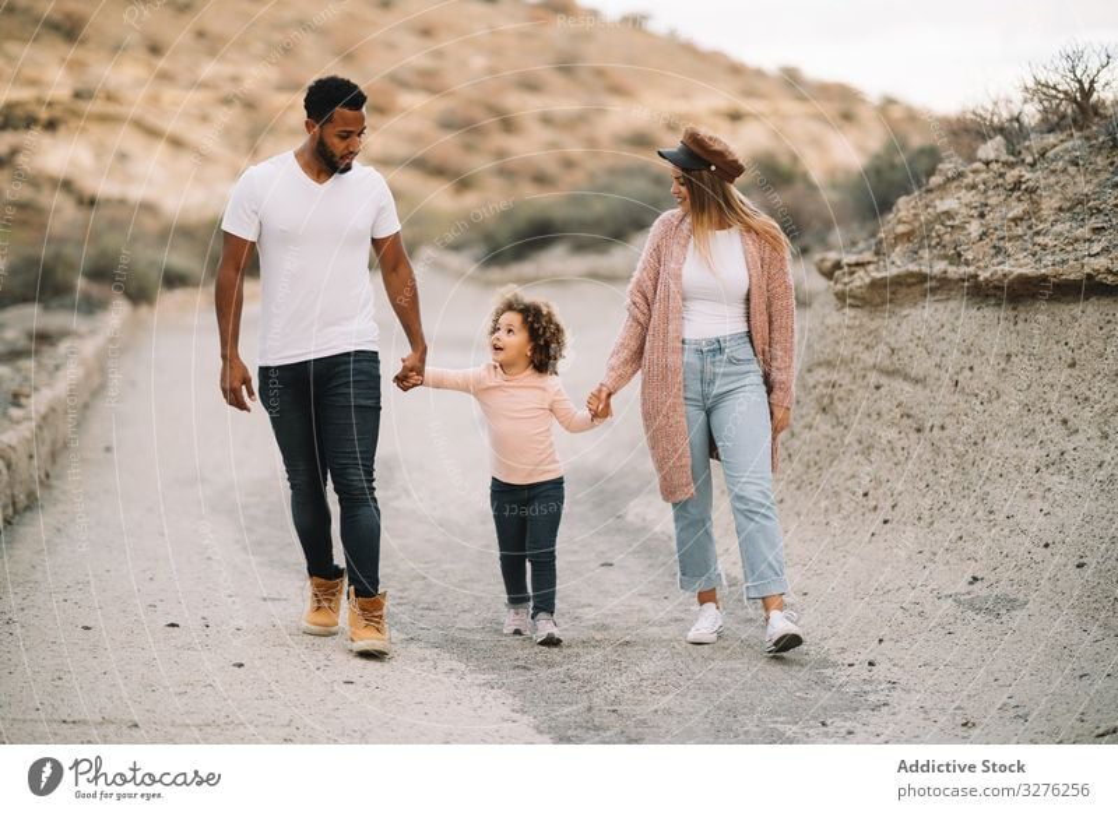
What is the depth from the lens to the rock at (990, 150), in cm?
756.2
